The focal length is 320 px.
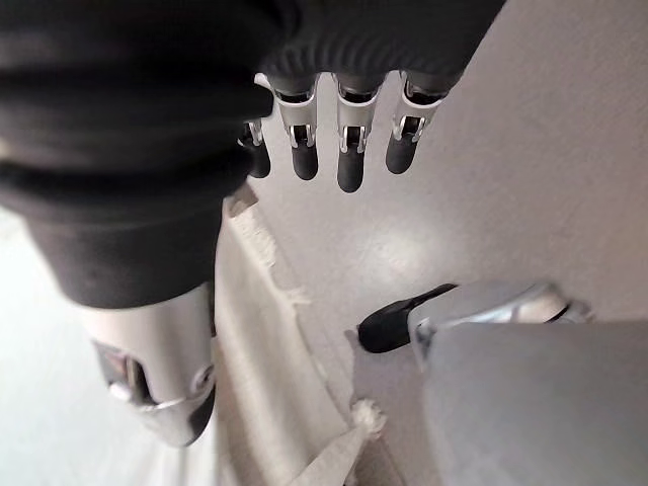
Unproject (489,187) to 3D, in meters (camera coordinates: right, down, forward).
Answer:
(0.317, -0.124, 0.562)

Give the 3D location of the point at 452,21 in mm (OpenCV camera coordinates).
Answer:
(32, -53, 72)

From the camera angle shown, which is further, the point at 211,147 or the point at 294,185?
the point at 294,185

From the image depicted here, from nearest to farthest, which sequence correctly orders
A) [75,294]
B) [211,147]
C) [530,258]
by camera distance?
1. [211,147]
2. [75,294]
3. [530,258]

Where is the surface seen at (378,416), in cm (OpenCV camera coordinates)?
(11.5, 26.2, 53.1)

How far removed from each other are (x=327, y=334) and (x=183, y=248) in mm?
521

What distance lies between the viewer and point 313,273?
0.622m

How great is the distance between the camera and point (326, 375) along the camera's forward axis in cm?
57.1

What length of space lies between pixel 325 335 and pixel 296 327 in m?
0.056

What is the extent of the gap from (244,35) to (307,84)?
0.061 meters

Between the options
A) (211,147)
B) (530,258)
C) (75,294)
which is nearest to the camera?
(211,147)

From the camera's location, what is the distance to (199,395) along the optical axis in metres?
0.136

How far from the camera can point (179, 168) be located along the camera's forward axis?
6.7cm

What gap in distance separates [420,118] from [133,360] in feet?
0.483

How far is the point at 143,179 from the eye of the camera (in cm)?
6.4

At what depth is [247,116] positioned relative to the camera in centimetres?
7.2

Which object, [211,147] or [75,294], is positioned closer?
[211,147]

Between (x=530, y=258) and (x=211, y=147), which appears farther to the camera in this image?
(x=530, y=258)

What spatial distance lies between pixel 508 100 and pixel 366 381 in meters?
0.559

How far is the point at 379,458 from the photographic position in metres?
0.520

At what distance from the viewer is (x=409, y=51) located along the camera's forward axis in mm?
79

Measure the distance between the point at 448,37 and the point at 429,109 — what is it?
5.5cm

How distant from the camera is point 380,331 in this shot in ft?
1.821
